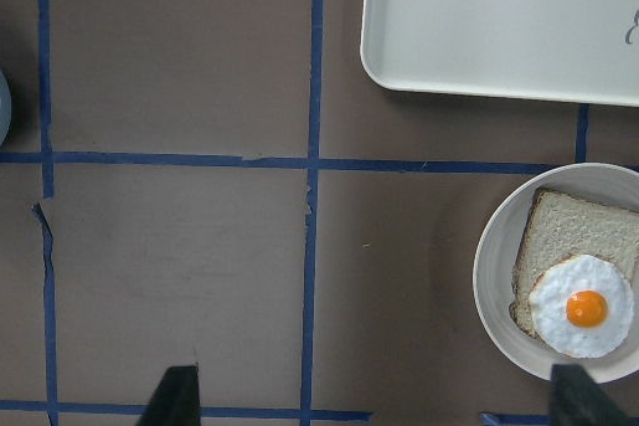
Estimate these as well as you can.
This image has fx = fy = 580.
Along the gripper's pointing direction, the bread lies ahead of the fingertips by 34.4 centimetres.
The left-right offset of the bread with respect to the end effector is 19.7 centimetres to the right.
